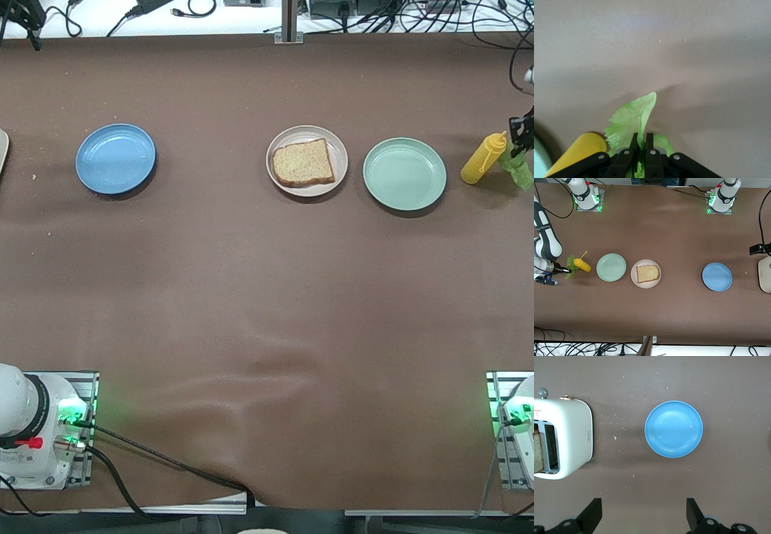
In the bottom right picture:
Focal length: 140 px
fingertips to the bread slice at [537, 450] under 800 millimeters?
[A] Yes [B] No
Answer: A
